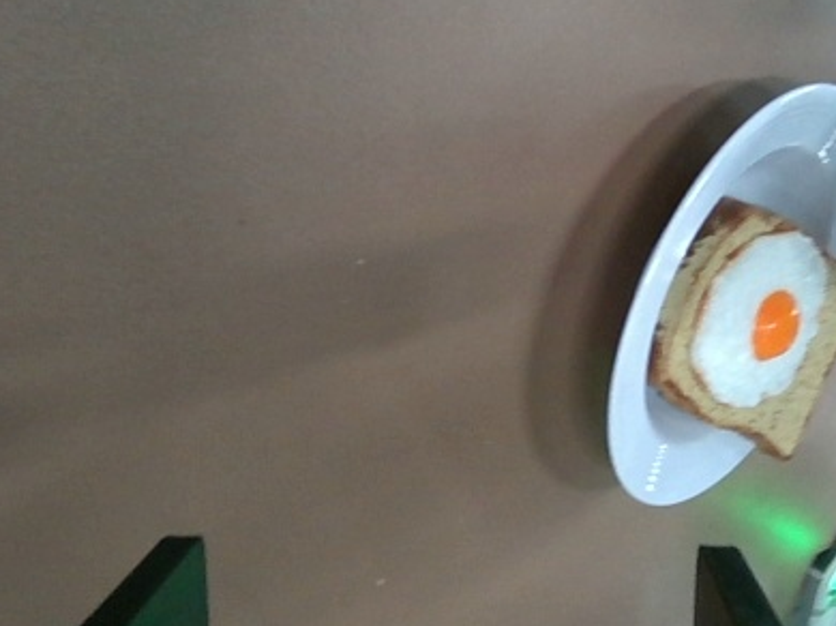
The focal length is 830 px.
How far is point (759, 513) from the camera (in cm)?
63.3
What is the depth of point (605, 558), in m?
0.469
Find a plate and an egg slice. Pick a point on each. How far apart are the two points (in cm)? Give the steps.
Plate: pixel (669, 427), depth: about 41.4 cm
Egg slice: pixel (766, 329), depth: about 40.1 cm
Gap across the image: about 6.7 cm
Depth gap = 41.4 - 40.1 = 1.3 cm
Distance = sqrt(gap across the image^2 + depth gap^2) = sqrt(6.7^2 + 1.3^2) = 6.8 cm
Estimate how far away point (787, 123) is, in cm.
36.1
